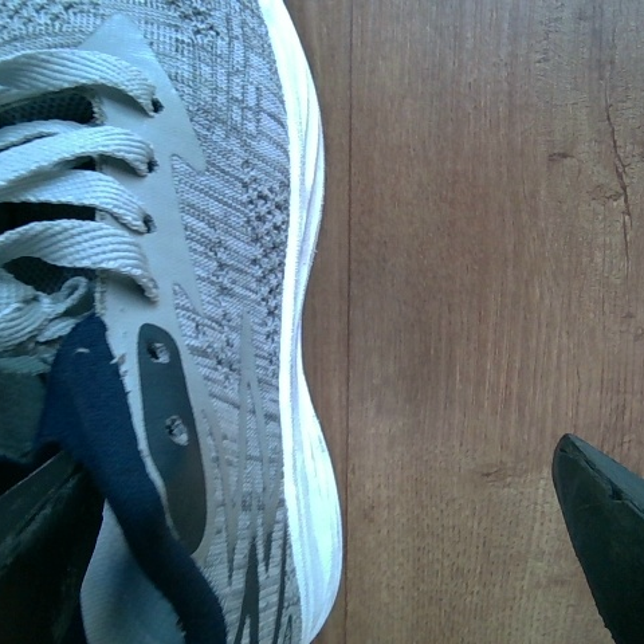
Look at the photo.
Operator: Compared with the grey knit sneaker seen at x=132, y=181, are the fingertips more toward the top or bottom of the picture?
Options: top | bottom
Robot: bottom
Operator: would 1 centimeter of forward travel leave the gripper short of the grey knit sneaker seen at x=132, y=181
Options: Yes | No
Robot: Yes
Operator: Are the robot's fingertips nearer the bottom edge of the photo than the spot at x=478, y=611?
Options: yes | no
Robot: no
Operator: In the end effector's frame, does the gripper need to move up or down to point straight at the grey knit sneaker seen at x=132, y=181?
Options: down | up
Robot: up
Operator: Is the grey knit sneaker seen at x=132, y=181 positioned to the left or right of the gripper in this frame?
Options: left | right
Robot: left
